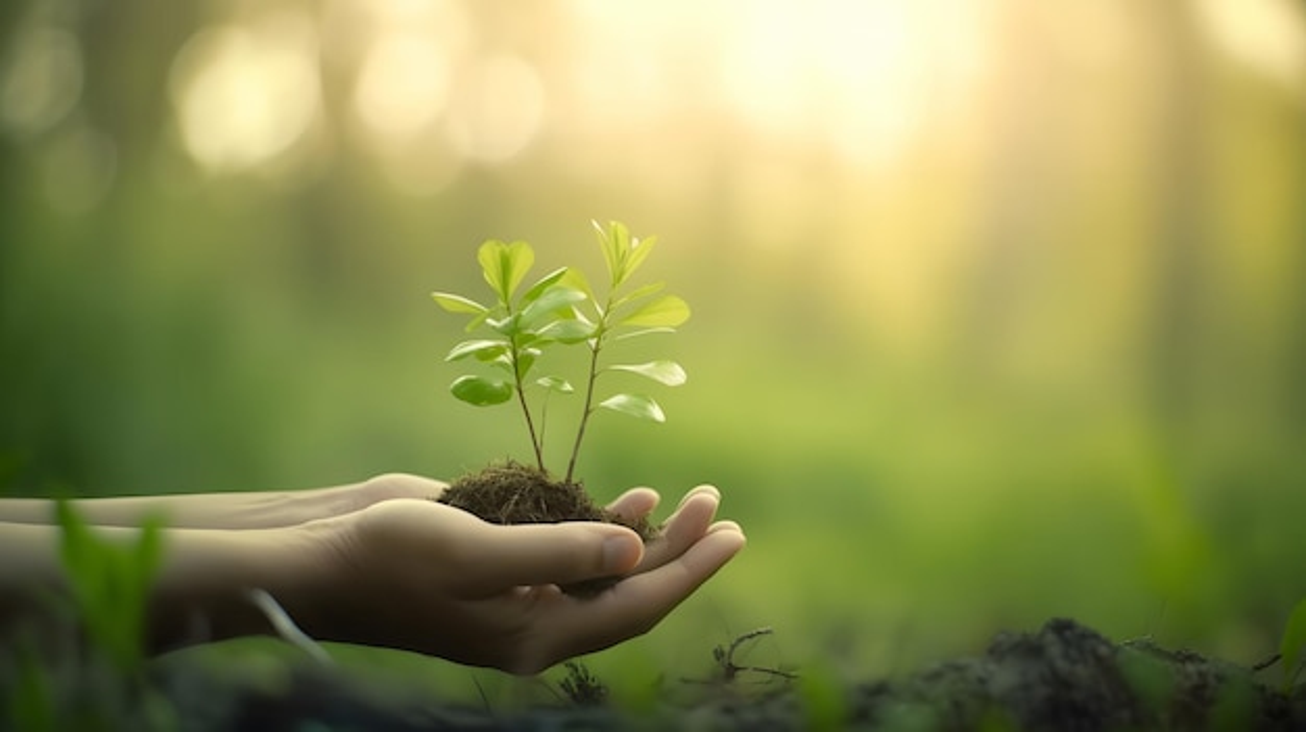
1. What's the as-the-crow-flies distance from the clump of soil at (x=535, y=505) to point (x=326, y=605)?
94 mm
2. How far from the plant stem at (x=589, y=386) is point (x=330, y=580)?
129 mm
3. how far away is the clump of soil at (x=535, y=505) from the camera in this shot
698 mm
